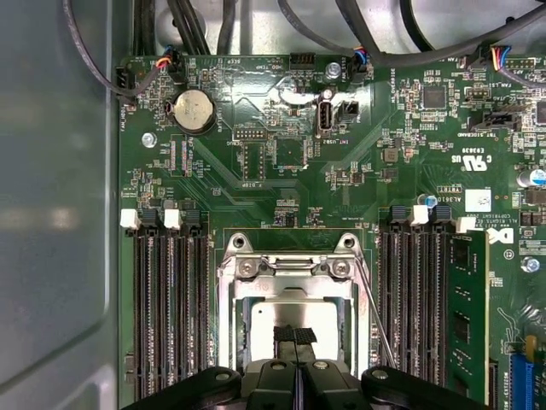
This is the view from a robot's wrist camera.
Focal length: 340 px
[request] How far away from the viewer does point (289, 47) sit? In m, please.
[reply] 0.187 m.
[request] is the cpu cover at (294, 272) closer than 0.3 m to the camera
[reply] Yep.
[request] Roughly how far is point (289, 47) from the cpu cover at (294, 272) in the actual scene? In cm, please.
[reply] 12.3 cm.
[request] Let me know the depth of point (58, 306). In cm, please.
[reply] 13.1 cm.
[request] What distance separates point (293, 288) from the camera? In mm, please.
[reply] 166 mm.
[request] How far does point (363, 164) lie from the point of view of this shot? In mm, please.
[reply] 172 mm.
